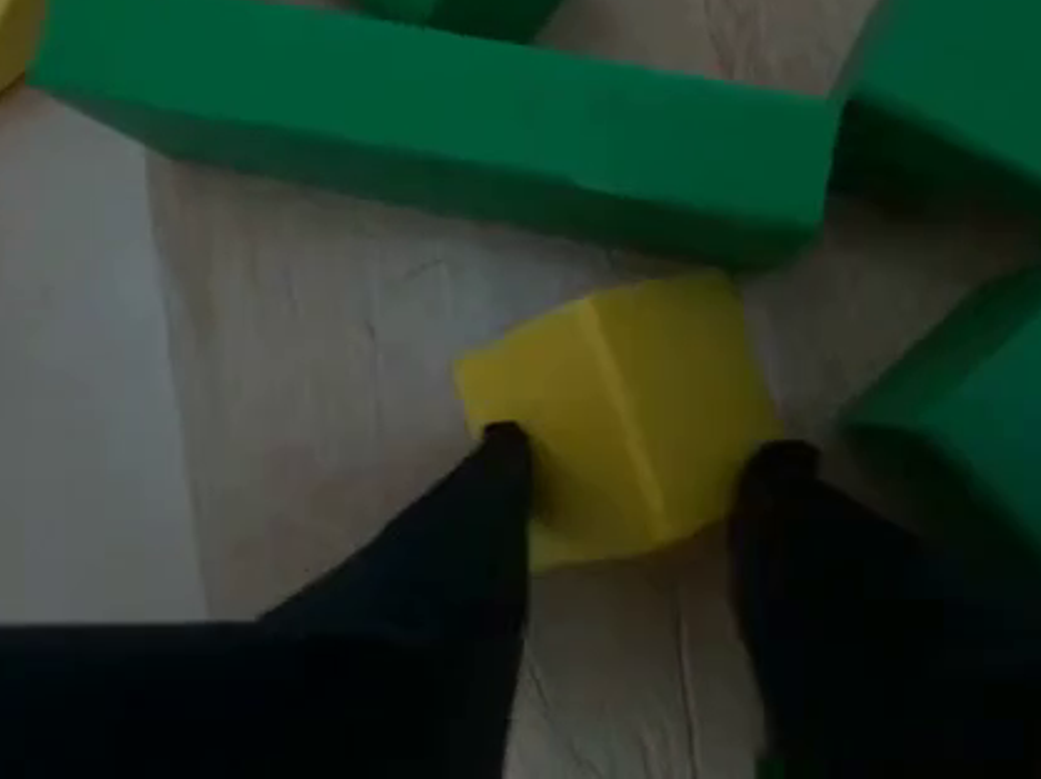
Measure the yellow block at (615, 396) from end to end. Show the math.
True size ≈ 2.9 cm
Edges: (583, 301), (664, 543)
Size in pixels = √((664 - 583)² + (543 - 301)²) = 255 px
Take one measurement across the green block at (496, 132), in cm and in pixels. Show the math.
True size ≈ 8.6 cm
Edges: (42, 51), (823, 192)
Size in pixels = √((823 - 42)² + (192 - 51)²) = 794 px
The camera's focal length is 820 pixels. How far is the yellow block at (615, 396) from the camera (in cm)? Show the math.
Depth = focal length · true size / size in pixels = 820 · 2.9 / 255 = 9.3 cm
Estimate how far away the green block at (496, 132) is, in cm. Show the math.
Depth = focal length · true size / size in pixels = 820 · 8.6 / 794 = 8.9 cm
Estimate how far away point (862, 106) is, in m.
0.09
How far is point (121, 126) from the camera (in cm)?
9.9
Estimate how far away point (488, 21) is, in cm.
10.4
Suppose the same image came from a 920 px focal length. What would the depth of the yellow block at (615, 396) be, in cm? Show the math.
Depth = focal length · true size / size in pixels = 920 · 2.9 / 255 = 10.5 cm
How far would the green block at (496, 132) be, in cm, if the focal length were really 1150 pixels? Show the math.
Depth = focal length · true size / size in pixels = 1150 · 8.6 / 794 = 12.5 cm
